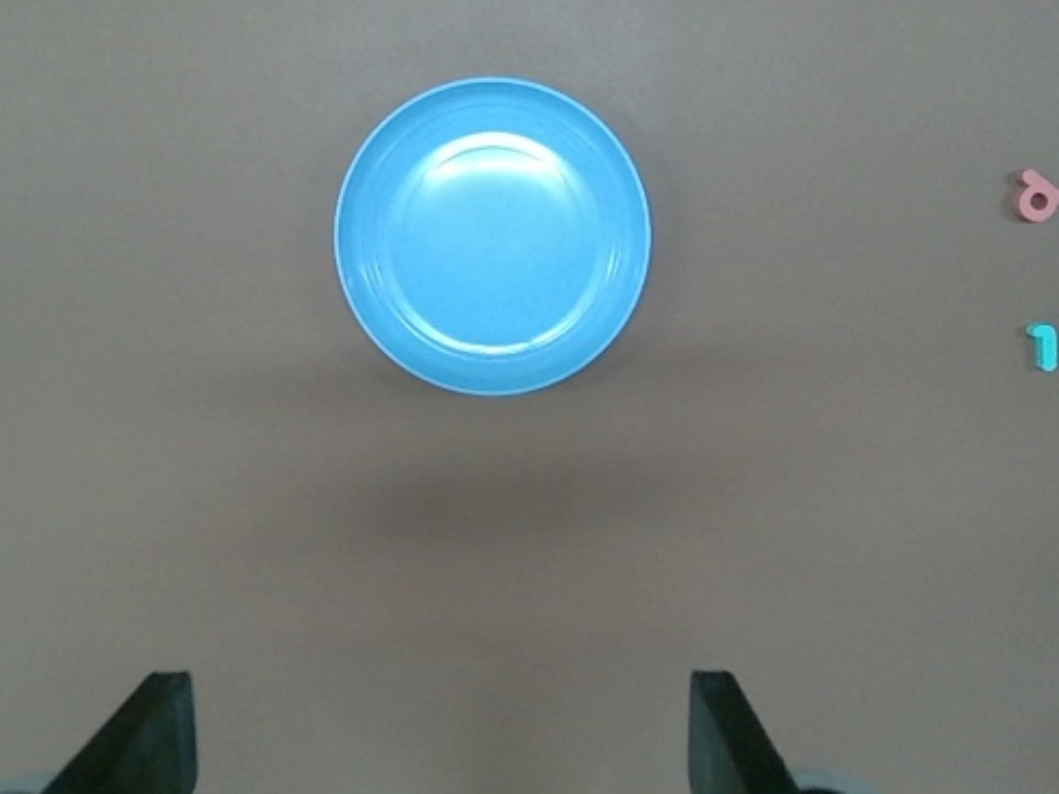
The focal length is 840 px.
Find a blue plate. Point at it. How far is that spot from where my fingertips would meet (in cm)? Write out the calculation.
Where the fingertips would meet: at (444, 689), depth ≈ 16.4 cm
Blue plate: at (493, 237), depth ≈ 53.8 cm
Ahead = object depth - fingertip depth = 53.8 - 16.4 = 37.4 cm
Right of the fingertips ≈ 0.8 cm
Down from the fingertips ≈ -14.8 cm
Total distance = sqrt(ahead^2 + right^2 + down^2) = sqrt(37.4^2 + 0.8^2 + (-14.8)^2) = 40.2 cm
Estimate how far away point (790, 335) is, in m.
0.558
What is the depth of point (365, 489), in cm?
58.3
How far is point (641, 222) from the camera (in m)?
0.520
